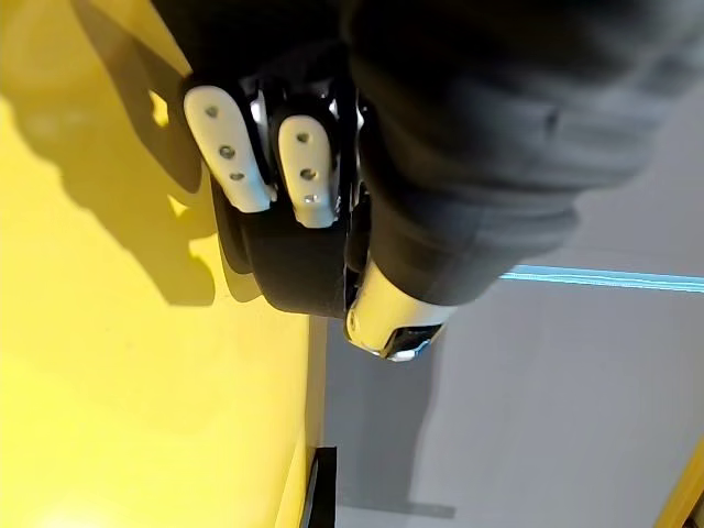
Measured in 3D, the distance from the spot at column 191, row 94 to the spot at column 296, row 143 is 27 mm.
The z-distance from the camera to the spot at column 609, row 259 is 673 mm.
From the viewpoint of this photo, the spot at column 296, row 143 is 89 mm away.
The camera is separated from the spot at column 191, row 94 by 81 mm.
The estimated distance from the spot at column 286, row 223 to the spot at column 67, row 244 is 64 mm.
